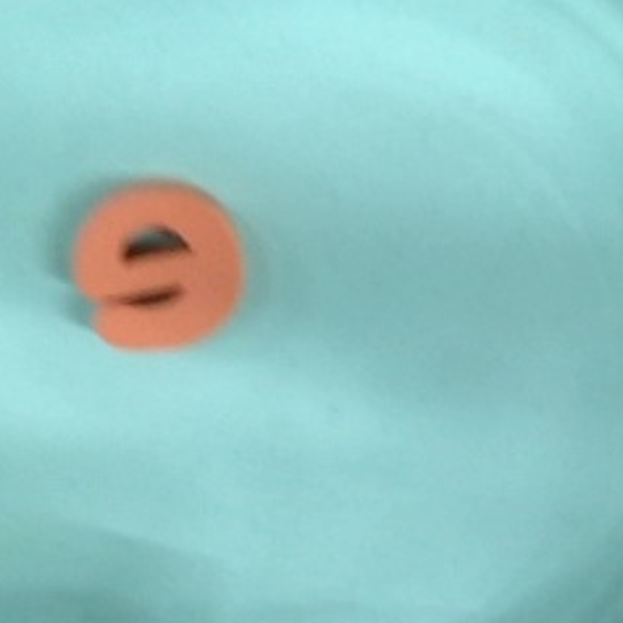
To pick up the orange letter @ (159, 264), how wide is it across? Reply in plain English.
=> Maybe 2.6 cm.
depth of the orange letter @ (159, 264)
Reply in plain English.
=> Somewhere near 15.6 cm.
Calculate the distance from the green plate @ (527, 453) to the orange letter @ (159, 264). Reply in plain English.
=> Estimated: 7.4 cm.
